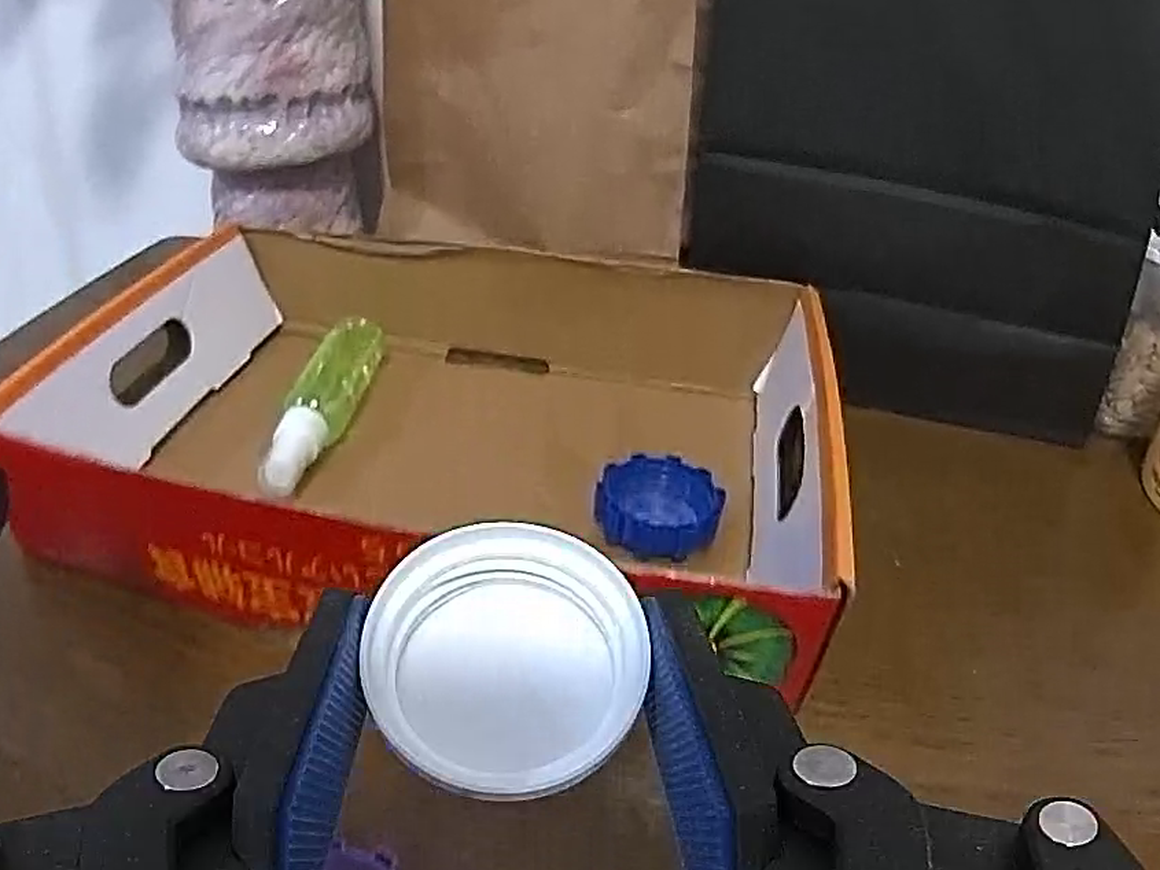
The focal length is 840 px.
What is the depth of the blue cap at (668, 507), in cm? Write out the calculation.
Physical size ≈ 5.0 cm
Opposite edges: (595, 499), (720, 514)
Apparent size = sqrt((720 - 595)^2 + (514 - 499)^2) = 126 px
Distance from the camera = focal length * physical size / apparent size = 840 * 5.0 / 126 = 33.3 cm
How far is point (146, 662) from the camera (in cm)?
27.5
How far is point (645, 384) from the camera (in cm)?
44.3
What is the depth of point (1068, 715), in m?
0.245
